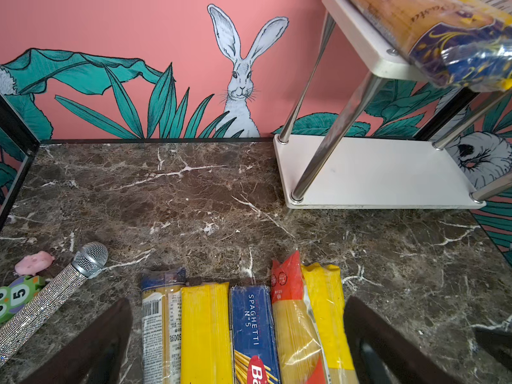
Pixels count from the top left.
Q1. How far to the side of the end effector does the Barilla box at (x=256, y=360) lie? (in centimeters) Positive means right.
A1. 3.3

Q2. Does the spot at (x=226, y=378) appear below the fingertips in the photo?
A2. yes

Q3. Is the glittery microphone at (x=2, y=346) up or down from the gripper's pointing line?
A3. down

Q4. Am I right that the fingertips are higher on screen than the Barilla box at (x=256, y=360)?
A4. yes

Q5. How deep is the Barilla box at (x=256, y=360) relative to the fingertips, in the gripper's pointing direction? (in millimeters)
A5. 119

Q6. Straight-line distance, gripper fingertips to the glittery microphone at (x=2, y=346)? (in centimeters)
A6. 41.6

